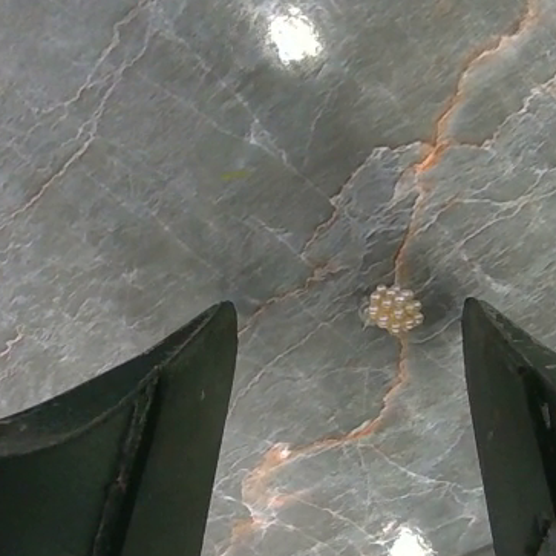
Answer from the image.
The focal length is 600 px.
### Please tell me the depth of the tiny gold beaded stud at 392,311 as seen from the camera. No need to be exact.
The depth is 14 centimetres.

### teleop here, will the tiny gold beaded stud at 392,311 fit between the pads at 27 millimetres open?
Yes.

